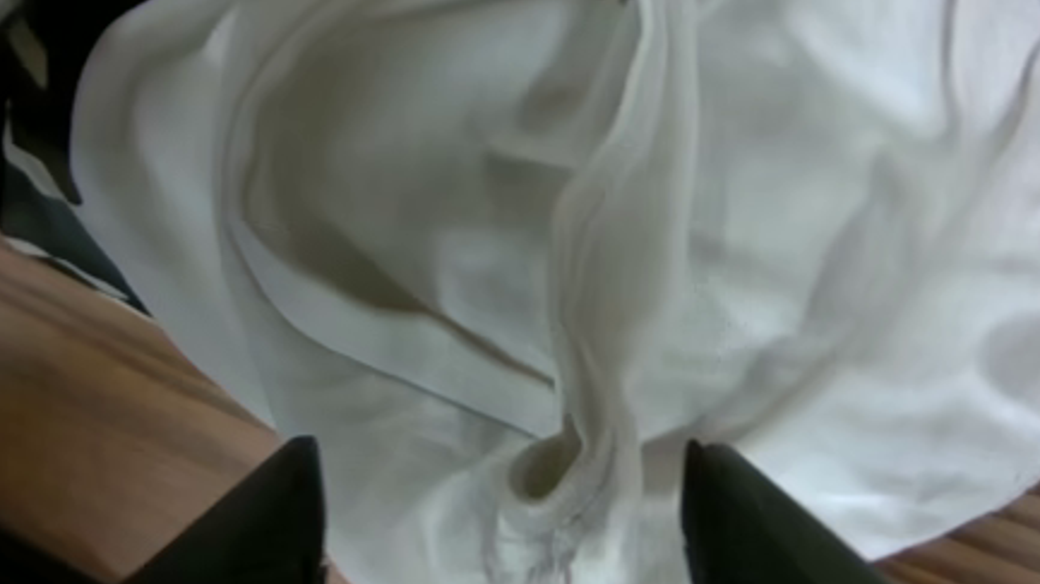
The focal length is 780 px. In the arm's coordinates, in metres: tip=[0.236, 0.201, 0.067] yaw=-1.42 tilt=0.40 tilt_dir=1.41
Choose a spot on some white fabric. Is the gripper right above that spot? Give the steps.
White fabric: pixel (654, 133)
Spot straight below the gripper: (600, 347)
Error right in the picture ~ 0.005 m
Error up in the picture ~ 0.034 m
Picture right, in the arm's axes = (cos(yaw), sin(yaw)) = (cos(-1.42), sin(-1.42)) = (0.150, -0.989)
Picture up, in the arm's axes = (-sin(yaw), cos(yaw)) = (0.989, 0.150)
Move = error right * picture right + error up * picture up = 0.005 * (0.150, -0.989) + 0.034 * (0.989, 0.150) = (0.034, 0.000) m
New position = tip + move = (0.236, 0.201) + (0.034, 0.000) = (0.270, 0.201) m
Length of the move = sqrt(0.034**2 + 0.000**2) = 0.034 m
Lined up (within 0.02 m)? 0.034 >= 0.02, so no
